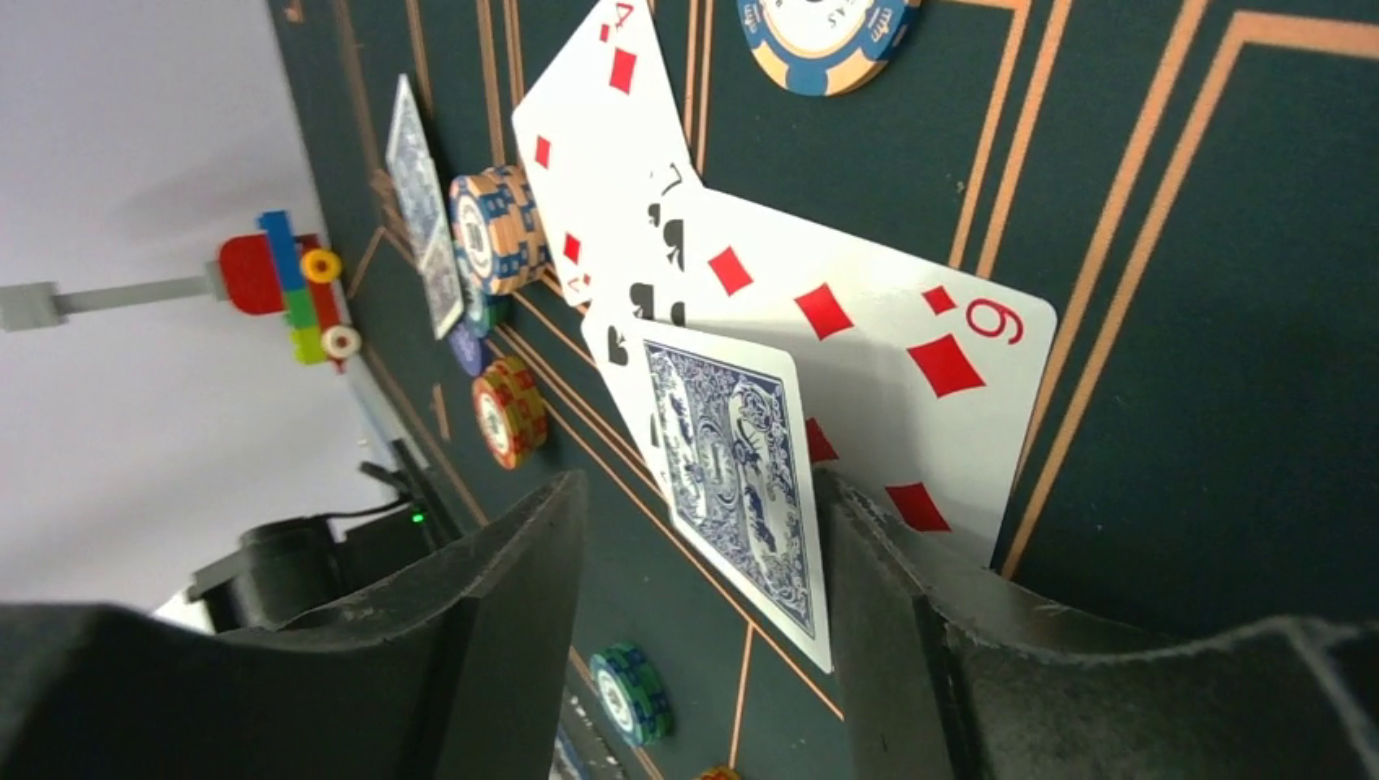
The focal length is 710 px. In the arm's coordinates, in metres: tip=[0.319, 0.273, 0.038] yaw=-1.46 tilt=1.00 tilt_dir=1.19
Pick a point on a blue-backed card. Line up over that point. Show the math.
Blue-backed card: at (726, 382)
Where the gripper would land: (752, 500)
Gap right in the image ≈ -0.007 m
Gap up in the image ≈ 0.026 m
Image right, in the arm's axes = (cos(yaw), sin(yaw)) = (cos(-1.46), sin(-1.46)) = (0.111, -0.994)
Image up, in the arm's axes = (-sin(yaw), cos(yaw)) = (0.994, 0.111)
Move = gap right × image right + gap up × image up = -0.007 × (0.111, -0.994) + 0.026 × (0.994, 0.111) = (0.025, 0.010) m
New position = tip + move = (0.319, 0.273) + (0.025, 0.010) = (0.344, 0.283) m
Distance to move = √(0.025² + 0.010²) = 0.027 m
Already lined up (within 0.02 m)? 0.027 ≥ 0.02, so no
